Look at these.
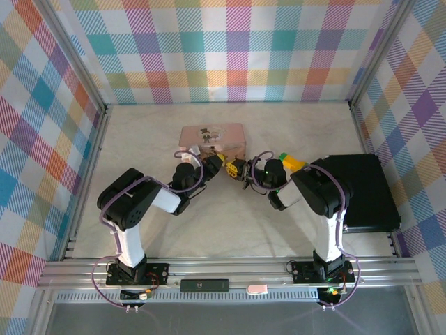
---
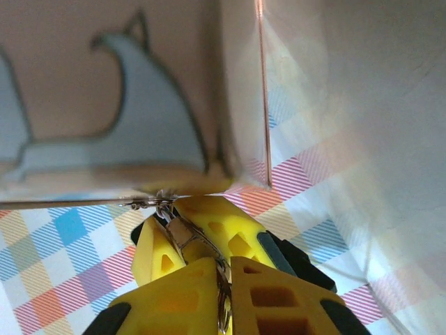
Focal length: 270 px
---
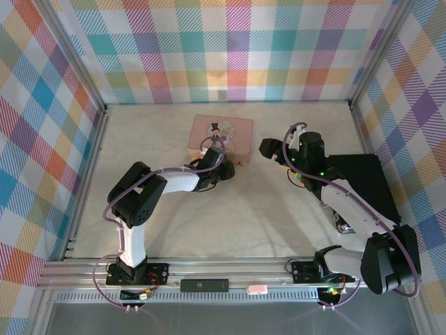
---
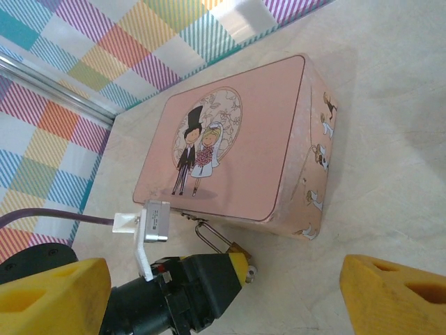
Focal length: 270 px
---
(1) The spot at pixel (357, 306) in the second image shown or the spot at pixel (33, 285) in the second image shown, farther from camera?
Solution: spot at pixel (33, 285) in the second image shown
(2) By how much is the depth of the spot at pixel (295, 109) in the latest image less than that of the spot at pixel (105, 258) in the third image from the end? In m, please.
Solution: 0.519
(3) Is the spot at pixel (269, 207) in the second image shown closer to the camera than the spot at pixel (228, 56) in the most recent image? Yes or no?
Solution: no
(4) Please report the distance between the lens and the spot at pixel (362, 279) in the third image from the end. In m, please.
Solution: 0.652
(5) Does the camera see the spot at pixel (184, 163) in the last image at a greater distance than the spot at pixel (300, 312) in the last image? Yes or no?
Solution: yes
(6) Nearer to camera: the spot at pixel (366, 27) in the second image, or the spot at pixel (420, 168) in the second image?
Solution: spot at pixel (366, 27) in the second image
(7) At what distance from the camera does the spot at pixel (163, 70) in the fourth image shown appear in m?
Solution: 0.637
